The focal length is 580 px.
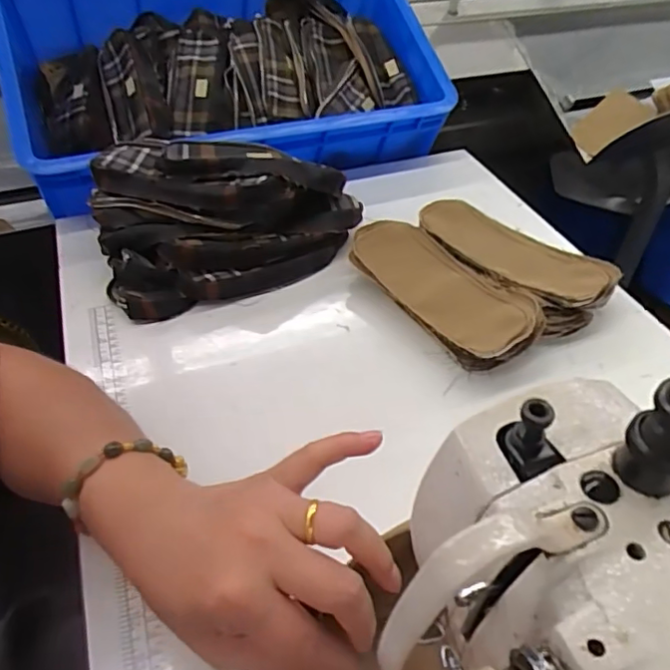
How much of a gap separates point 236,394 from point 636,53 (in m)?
1.168

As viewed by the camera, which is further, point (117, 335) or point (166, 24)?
point (166, 24)

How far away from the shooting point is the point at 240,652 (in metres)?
0.272

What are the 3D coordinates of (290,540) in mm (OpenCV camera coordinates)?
(-20, 95, 266)

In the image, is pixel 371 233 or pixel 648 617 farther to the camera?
pixel 371 233

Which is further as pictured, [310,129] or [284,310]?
[310,129]

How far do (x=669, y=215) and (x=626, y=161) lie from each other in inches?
5.97

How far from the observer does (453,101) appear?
729 millimetres

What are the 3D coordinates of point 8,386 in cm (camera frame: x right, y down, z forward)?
(-21.8, 3.4, 38.5)

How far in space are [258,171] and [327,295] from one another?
135 mm

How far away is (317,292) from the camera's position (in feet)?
1.905

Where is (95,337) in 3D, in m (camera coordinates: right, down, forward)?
(-0.218, 0.002, 0.527)

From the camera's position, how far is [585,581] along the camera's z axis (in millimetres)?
156

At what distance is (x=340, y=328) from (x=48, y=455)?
0.884 feet

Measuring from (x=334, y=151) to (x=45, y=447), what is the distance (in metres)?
0.504

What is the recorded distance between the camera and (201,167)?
1.792ft

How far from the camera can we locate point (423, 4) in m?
1.066

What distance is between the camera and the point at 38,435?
1.195ft

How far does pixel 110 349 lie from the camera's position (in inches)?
20.31

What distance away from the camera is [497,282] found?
541 mm

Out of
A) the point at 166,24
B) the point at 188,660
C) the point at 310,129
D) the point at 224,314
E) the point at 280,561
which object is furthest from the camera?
the point at 166,24

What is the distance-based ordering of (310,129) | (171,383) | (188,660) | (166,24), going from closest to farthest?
(188,660)
(171,383)
(310,129)
(166,24)

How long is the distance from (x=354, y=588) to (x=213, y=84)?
0.675 m
